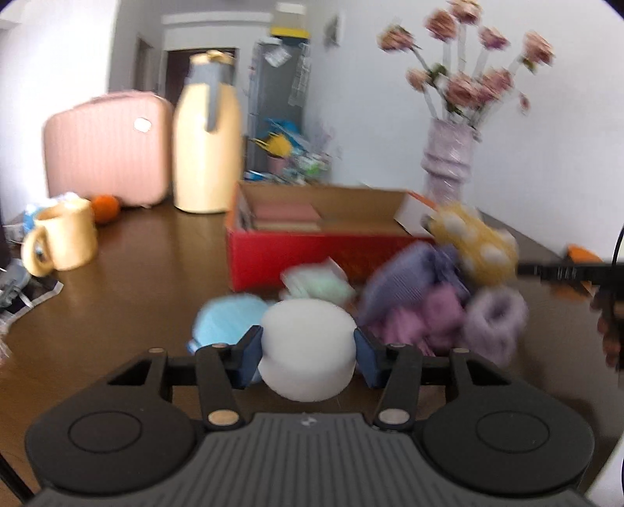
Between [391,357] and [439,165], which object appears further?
[439,165]

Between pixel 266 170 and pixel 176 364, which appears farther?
pixel 266 170

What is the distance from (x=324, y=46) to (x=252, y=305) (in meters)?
2.704

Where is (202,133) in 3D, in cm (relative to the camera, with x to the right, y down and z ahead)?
(-19.2, -22.6, 45.9)

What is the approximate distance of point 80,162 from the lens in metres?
0.429

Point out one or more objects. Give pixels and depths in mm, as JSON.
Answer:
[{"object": "purple sock", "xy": [406, 280], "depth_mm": 215}, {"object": "white round foam puff", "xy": [308, 343], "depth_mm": 124}, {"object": "cream thermos", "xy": [206, 140], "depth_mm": 468}, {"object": "pink case", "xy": [105, 148], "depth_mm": 442}, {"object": "brown table", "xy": [136, 296], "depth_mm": 280}, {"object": "pale green cloth", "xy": [316, 283], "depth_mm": 249}]

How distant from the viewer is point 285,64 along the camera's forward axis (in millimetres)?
2585

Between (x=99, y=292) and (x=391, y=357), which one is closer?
(x=391, y=357)

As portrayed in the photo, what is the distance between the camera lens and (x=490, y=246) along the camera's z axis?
24.4cm

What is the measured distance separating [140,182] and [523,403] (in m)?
0.632

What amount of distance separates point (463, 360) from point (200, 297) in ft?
0.897

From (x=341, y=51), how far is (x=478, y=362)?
2.356 m

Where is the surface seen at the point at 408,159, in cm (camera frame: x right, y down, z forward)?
(45.3, -46.9, 124.6)

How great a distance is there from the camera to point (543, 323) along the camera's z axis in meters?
0.291

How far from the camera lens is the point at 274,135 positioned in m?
2.682

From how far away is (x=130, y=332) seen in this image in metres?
0.232

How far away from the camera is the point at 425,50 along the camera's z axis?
96.4 cm

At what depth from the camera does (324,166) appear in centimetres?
214.2
